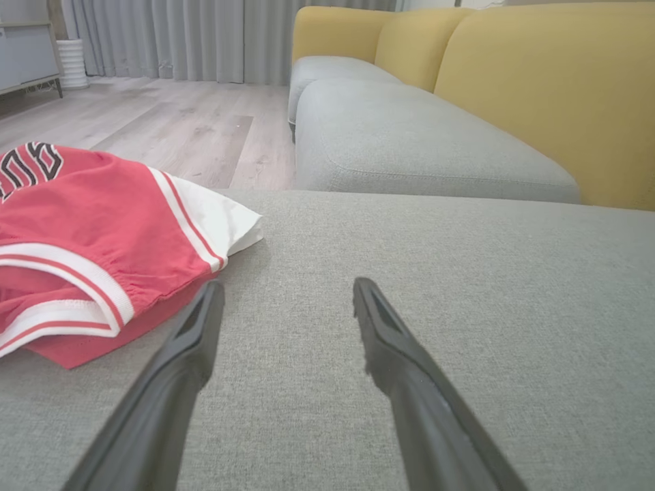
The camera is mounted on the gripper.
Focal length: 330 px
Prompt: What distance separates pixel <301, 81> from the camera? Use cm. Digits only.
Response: 180.2

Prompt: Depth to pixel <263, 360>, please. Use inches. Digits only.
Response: 8.5

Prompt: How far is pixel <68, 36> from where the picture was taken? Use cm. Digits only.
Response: 266.6

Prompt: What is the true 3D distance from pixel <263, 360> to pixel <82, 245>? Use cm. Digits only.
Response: 14.2

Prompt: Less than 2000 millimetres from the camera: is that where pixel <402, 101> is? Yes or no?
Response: yes

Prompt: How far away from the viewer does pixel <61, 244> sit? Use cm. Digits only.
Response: 19.8

